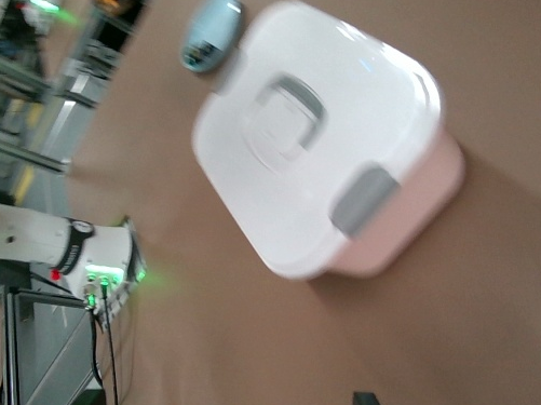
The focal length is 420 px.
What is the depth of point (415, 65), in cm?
38.7
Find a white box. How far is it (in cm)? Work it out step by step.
Position in the image: (322, 139)
Endpoints: (262, 259), (390, 46)
Size in the image = √((390 − 262)² + (259 − 46)²) = 249 px
True size ≈ 24.9 cm
Distance = focal length × true size ÷ size in the image = 420 × 24.9 ÷ 249 = 42.0 cm
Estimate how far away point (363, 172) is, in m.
0.40
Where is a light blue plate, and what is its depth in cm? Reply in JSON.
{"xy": [212, 29], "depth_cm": 93.2}
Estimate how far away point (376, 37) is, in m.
0.61
